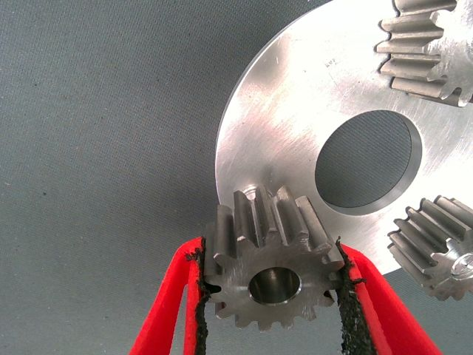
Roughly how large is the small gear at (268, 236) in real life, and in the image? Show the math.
Real size ≈ 4.4 cm
Edge pixels: (262, 187), (281, 324)
Apparent size = √((281 - 262)² + (324 - 187)²) = 138 px
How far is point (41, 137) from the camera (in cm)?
11.7
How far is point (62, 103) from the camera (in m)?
0.112
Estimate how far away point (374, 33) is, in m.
0.102
